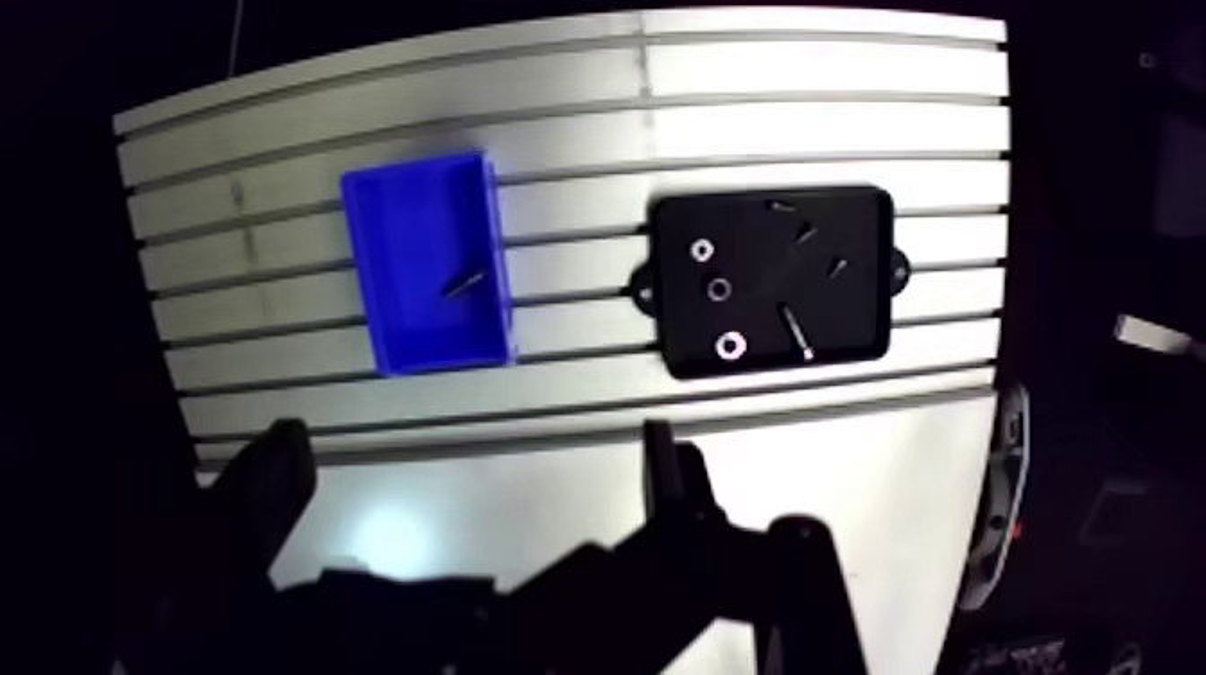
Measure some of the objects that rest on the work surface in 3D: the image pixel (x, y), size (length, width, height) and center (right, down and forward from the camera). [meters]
- blue plastic bin: [426, 236], [0.161, 0.109, 0.074], [-0.124, -0.054, 0.508] m

